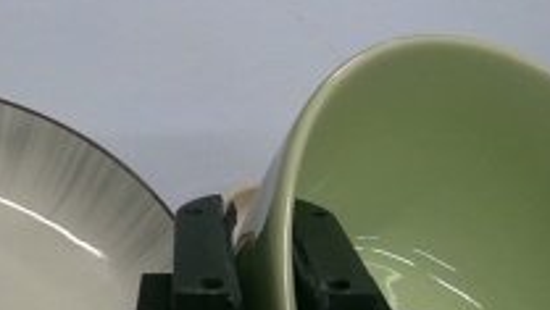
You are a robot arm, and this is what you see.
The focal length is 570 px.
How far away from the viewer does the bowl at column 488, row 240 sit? 14.9 cm
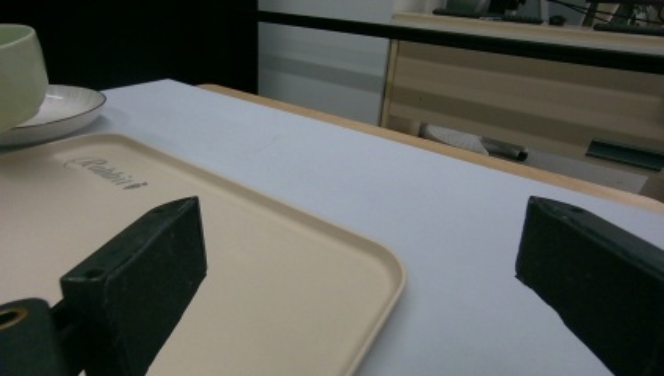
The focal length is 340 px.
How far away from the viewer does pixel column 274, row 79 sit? 172.6 cm
